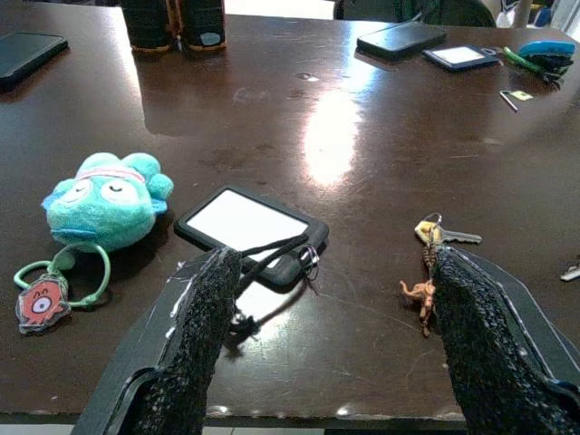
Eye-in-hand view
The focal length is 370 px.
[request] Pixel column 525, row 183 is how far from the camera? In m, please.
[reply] 0.343 m
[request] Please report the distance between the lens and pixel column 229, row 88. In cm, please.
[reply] 47.1 cm
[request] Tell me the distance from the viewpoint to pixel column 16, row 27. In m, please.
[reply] 0.593 m
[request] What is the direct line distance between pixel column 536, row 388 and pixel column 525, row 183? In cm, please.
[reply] 33.5 cm
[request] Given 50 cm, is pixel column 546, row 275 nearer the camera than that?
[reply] Yep
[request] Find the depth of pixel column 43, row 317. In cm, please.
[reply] 21.4 cm
